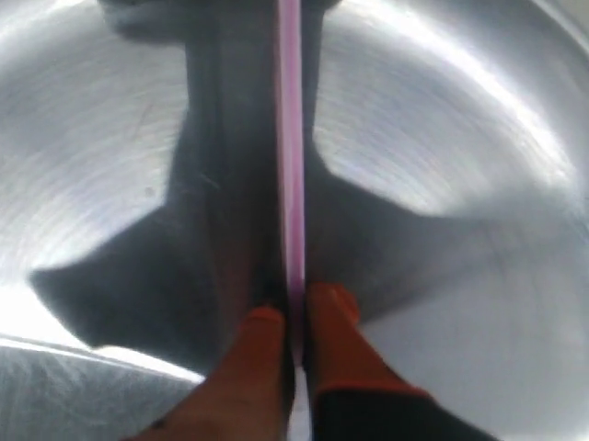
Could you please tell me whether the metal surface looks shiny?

Yes, the metal surface looks shiny.

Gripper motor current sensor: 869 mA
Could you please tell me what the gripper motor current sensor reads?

The gripper motor current sensor reads 869 mA.

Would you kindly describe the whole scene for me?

A gripper with orange-red fingertips is seen from above, with a thin pink stick-like item running down to its fingertips. Below it is a shiny, silvery metal surface with a curved rim, marked by dark shadows or reflections and bright highlights.

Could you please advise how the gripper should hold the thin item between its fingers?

Gently but firmly, without bending it.

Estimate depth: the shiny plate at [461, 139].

Depth: 10.4cm.

